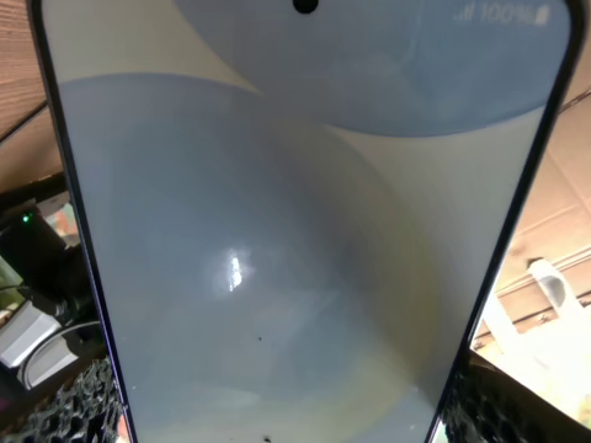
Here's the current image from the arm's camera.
Please report the distance between the lens and the surface at 142,282.
A: 50 mm
B: 76 mm
=> B
Estimate how far from the lens the phone at pixel 289,246 is.
A: 72 mm
B: 118 mm
=> A
How far do you reckon the phone at pixel 289,246 is from the surface at 398,294? [mm]
=> 23 mm
Estimate the depth separation of the surface at 3,112 relative to the surface at 398,294.
A: 505 mm
B: 2150 mm
C: 245 mm
D: 1042 mm
=> C
How far away does the surface at 381,225 sit from the point where this was shot?
A: 41 mm
B: 70 mm
=> B
From the camera's point of view, which is nearer: the surface at 536,297 or the surface at 308,355?
A: the surface at 308,355
B: the surface at 536,297
=> A
